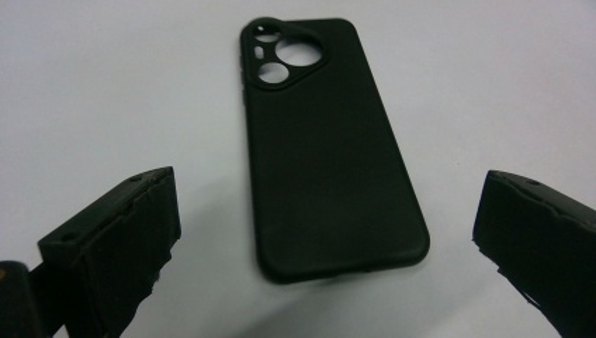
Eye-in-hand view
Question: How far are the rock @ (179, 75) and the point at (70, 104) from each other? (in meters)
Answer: I can't find the rock in this picture.

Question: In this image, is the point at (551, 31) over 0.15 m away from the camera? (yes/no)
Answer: Yes.

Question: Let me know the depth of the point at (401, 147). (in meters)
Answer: Approximately 0.167 m.

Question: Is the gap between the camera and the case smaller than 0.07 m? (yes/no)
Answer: No.

